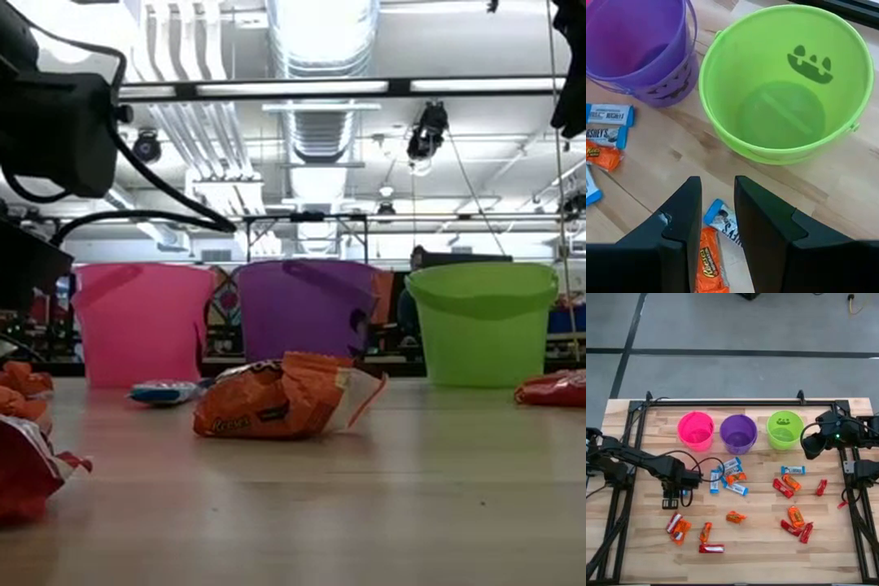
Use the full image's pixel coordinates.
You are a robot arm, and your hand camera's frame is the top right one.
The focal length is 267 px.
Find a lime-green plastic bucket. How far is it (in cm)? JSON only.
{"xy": [789, 81], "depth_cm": 33.9}
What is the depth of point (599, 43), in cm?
35.2
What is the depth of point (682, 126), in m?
0.38
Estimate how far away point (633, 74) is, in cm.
27.6
